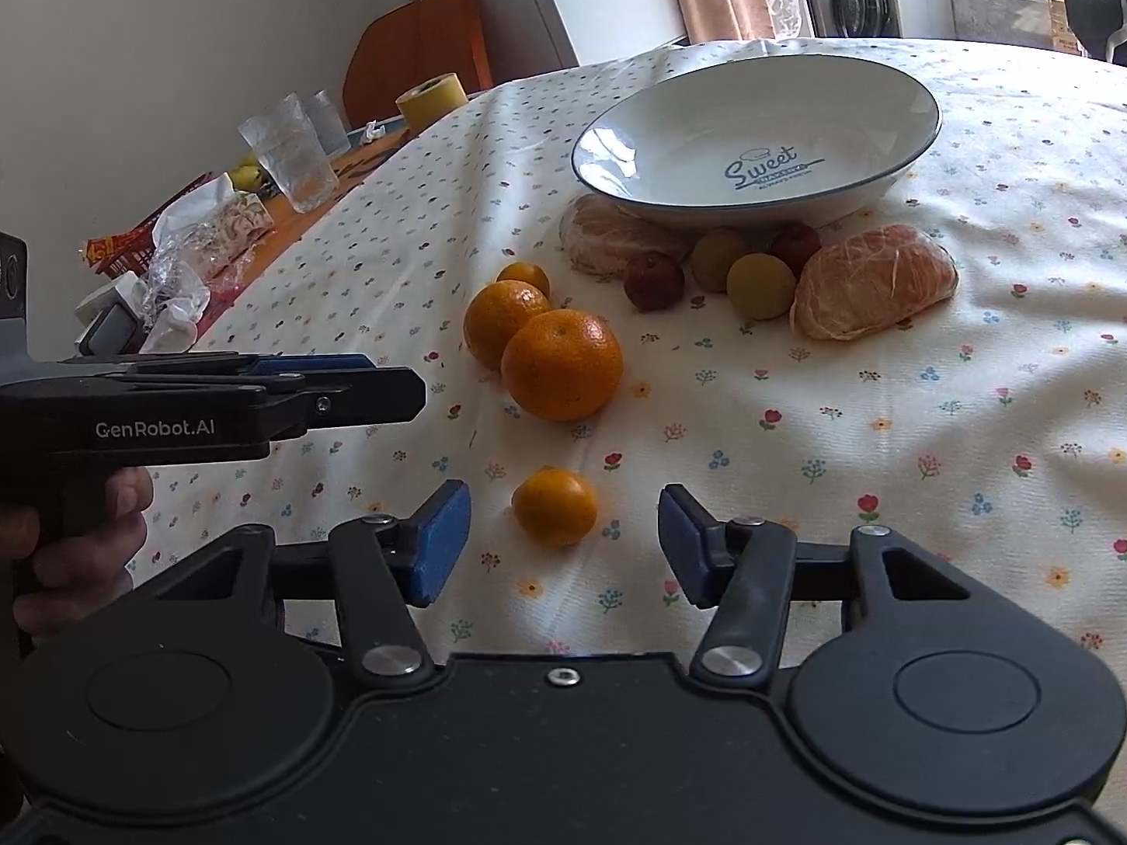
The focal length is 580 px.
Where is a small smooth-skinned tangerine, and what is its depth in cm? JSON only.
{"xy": [554, 506], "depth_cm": 17.5}
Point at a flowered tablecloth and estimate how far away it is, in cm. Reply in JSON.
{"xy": [935, 425], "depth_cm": 15.3}
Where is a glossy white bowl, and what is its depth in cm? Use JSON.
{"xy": [857, 99], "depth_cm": 29.3}
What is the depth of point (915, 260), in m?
0.193
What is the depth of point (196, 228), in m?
0.531
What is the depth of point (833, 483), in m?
0.156
